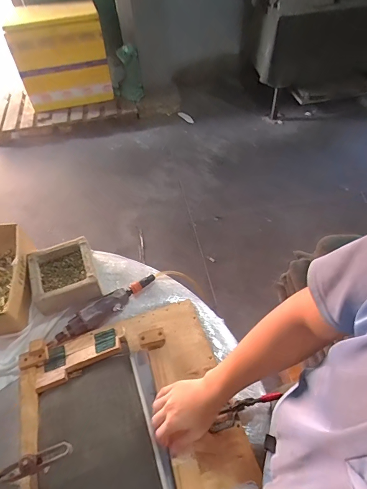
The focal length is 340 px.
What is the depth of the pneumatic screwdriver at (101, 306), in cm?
84.0
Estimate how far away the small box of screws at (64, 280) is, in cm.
88.7
